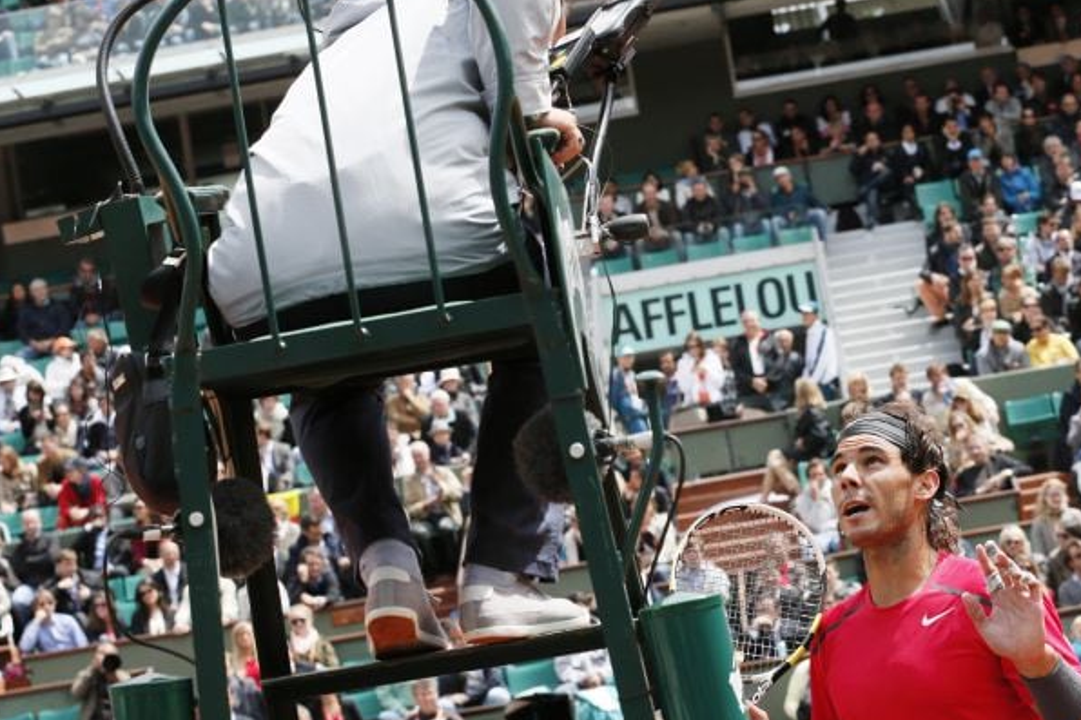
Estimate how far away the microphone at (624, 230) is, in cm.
435.9
